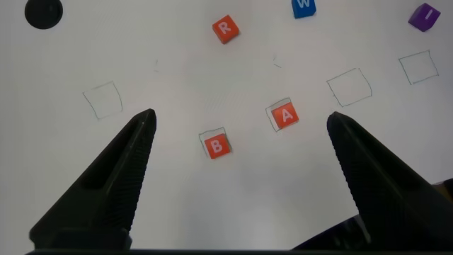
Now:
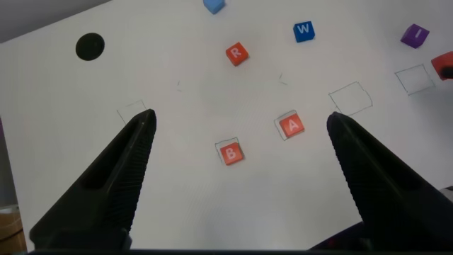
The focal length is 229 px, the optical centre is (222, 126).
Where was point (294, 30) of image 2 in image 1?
[292, 4]
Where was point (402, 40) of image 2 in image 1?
[410, 22]
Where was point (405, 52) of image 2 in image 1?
[411, 36]
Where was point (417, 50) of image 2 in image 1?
[425, 34]
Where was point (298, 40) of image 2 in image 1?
[296, 16]
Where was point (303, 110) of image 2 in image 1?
[298, 98]
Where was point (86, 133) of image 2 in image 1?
[46, 120]
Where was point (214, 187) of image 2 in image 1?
[197, 182]
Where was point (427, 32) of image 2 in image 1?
[438, 13]
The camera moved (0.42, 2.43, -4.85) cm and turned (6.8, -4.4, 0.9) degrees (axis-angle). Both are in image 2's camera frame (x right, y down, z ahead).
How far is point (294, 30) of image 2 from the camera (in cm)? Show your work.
Same point in image 1: (292, 4)
Lens distortion: small
Corrected for the turn = (292, 4) rotated by (-6.8, 4.4, -0.9) degrees = (306, 33)
Disparity in x = 306 - 294 = 12 px
Pixels from centre = 306 - 222 = 84 px
Depth = (focal length * move right - pixels from centre * move ahead) / disparity = (229 * 0.42 - 84 * (-4.85)) / 12 = (96.18 - (-407.4)) / 12 = 503.58 / 12 = 42.0 cm
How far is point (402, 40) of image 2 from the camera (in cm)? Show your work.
Same point in image 1: (410, 22)
Lens distortion: small
Corrected for the turn = (410, 22) rotated by (-6.8, 4.4, -0.9) degrees = (430, 44)
Disparity in x = 430 - 402 = 28 px
Pixels from centre = 430 - 222 = 208 px
Depth = (focal length * move right - pixels from centre * move ahead) / disparity = (229 * 0.42 - 208 * (-4.85)) / 28 = (96.18 - (-1008.8)) / 28 = 1104.98 / 28 = 39.5 cm
